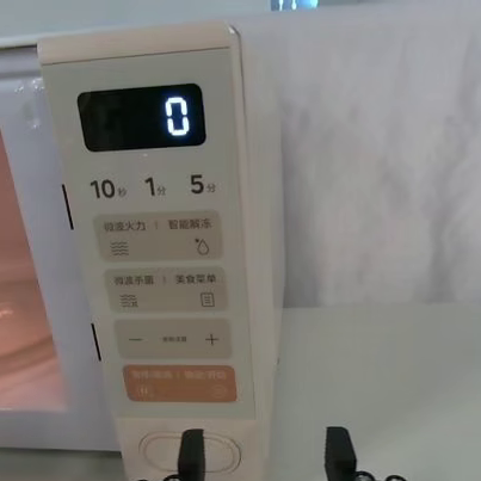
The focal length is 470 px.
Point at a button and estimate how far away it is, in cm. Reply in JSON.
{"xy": [222, 454], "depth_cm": 25.6}
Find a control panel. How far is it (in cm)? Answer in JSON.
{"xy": [165, 251], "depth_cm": 21.3}
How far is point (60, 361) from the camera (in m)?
0.273
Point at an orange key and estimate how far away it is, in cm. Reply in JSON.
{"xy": [183, 384], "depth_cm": 24.0}
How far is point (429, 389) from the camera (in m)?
0.366
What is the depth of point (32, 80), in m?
0.192
